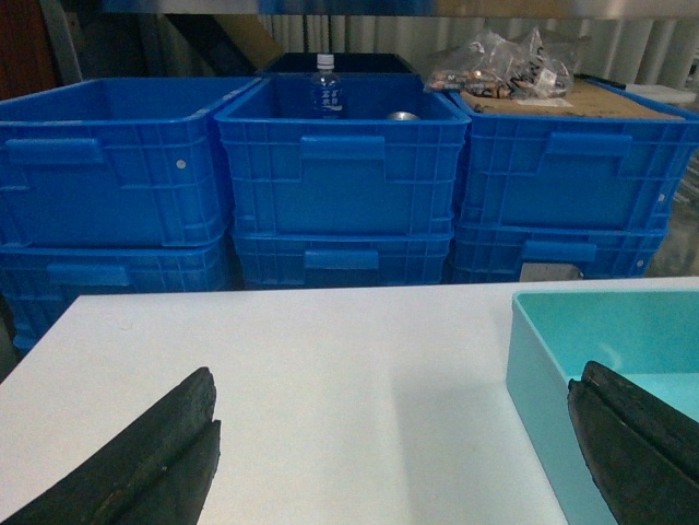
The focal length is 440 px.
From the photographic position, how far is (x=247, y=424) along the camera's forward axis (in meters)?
0.40

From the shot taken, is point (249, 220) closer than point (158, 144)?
No

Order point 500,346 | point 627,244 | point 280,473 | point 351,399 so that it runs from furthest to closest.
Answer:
1. point 627,244
2. point 500,346
3. point 351,399
4. point 280,473

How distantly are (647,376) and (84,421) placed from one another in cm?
53.8

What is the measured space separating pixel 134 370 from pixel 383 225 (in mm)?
345

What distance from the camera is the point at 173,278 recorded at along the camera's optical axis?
0.58 meters

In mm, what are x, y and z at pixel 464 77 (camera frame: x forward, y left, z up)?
(742, -176, 334)

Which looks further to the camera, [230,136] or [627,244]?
[627,244]

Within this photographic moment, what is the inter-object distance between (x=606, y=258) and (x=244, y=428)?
567 millimetres

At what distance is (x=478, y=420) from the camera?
0.40m

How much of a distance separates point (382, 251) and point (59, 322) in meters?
0.41

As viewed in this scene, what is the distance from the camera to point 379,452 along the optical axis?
1.214 ft

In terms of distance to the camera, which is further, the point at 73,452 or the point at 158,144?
the point at 158,144

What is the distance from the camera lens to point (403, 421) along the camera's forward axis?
1.307 feet

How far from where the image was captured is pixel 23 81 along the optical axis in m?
0.80

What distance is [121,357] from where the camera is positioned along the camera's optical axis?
18.60 inches

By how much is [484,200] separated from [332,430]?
39.5 centimetres

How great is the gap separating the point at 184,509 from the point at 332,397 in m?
0.35

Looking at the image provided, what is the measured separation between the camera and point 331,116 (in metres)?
0.83

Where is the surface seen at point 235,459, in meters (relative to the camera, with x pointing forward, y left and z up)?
(0.363, 0.102, -0.151)

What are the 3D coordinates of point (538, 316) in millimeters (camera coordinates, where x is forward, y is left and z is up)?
(409, -165, -38)

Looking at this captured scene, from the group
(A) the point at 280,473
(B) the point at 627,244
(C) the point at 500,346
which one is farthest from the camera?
(B) the point at 627,244

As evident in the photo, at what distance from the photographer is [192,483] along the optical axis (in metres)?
0.09
